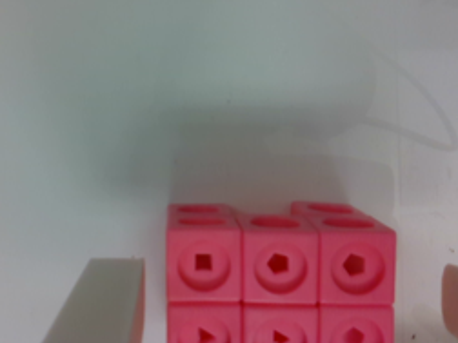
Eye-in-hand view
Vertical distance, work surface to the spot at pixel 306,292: 4cm
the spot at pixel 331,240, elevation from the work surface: 4cm
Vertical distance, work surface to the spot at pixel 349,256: 3cm
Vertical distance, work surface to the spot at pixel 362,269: 4cm
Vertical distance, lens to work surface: 18cm
